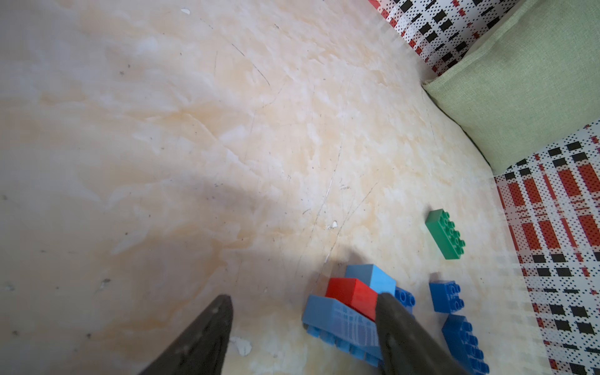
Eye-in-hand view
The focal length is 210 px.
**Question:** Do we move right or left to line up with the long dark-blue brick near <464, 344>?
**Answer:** To grasp the long dark-blue brick near <464, 344>, the jaws have to slide right.

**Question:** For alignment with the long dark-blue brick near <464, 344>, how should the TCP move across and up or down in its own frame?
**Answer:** The alignment correction needed for the long dark-blue brick near <464, 344> in the gripper's own frame is 191 mm right and 181 mm down.

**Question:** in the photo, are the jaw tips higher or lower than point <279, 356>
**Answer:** The jaw tips are higher in the photo.

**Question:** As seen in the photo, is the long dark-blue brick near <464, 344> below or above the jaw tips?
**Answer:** The long dark-blue brick near <464, 344> appears below the jaw tips in the photo.

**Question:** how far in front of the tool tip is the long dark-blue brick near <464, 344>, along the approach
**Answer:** Along where the gripper points, the separation between its tips and the long dark-blue brick near <464, 344> is 80 mm.

